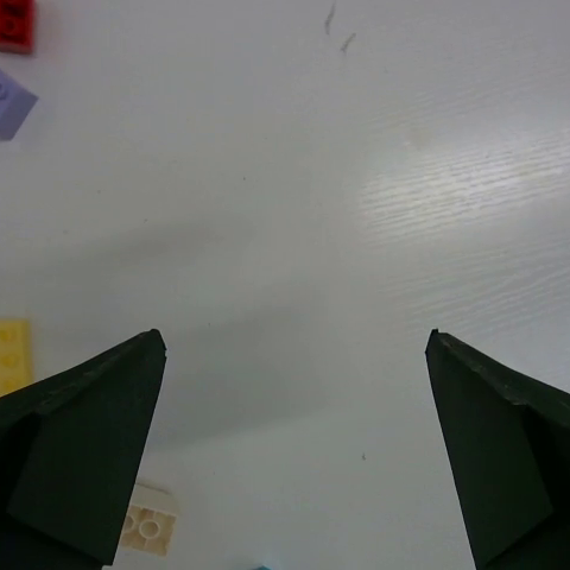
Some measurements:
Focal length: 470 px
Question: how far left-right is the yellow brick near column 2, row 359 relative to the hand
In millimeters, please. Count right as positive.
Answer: -186

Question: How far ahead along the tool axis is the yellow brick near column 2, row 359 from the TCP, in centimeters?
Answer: 6.9

